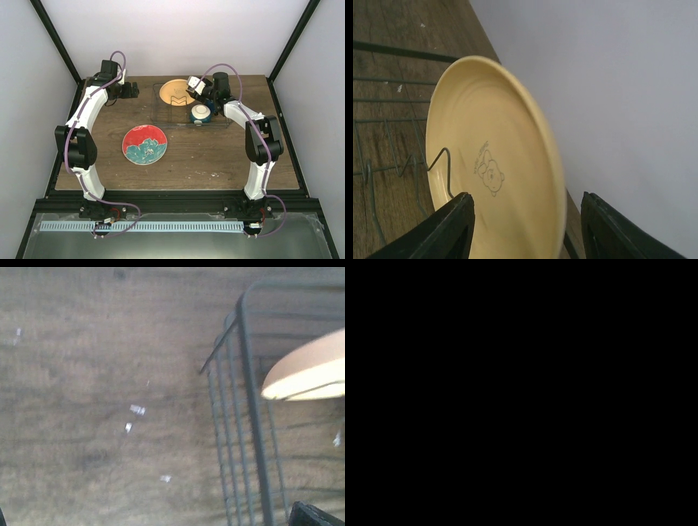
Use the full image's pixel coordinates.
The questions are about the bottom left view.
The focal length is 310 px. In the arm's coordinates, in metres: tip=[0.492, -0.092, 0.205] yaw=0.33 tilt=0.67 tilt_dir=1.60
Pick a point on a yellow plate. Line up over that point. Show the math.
Yellow plate: pixel (336, 367)
Going straight down, the gripper lands at: (98, 491)
Error right in the picture ≈ 0.146 m
Error up in the picture ≈ 0.084 m
Picture right, in the arm's axes = (cos(yaw), sin(yaw)) = (cos(0.33), sin(0.33)) = (0.946, 0.324)
Picture up, in the arm's axes = (-sin(yaw), cos(yaw)) = (-0.324, 0.946)
Move = error right × picture right + error up × picture up = 0.146 × (0.946, 0.324) + 0.084 × (-0.324, 0.946) = (0.111, 0.127) m
Goal = tip + move = (0.492, -0.092) + (0.111, 0.127) = (0.603, 0.035) m
Length of the move = √(0.111² + 0.127²) = 0.169 m
Lined up already (within 0.02 m)? 0.169 ≥ 0.02, so no
